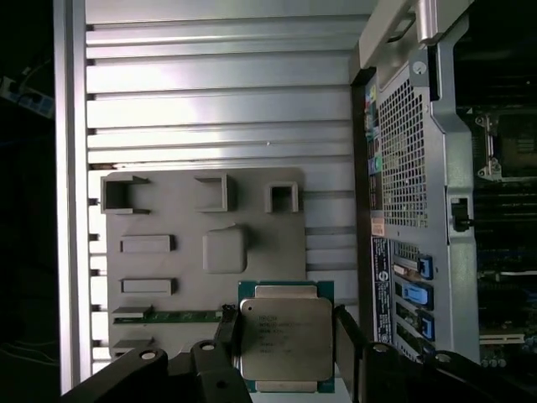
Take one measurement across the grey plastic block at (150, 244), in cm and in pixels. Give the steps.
True size ≈ 5.8 cm
Edges: (120, 244), (174, 244)
Apparent size = 174 − 120 = 54 px
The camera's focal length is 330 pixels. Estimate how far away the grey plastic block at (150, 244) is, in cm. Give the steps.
Depth = focal length × true size / apparent size = 330 × 5.8 / 54 = 35.4 cm
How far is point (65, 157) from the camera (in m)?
0.372
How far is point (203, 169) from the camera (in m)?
0.368
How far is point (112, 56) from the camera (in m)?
0.375
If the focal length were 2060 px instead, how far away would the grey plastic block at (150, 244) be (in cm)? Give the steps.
Depth = focal length × true size / apparent size = 2060 × 5.8 / 54 = 221.3 cm
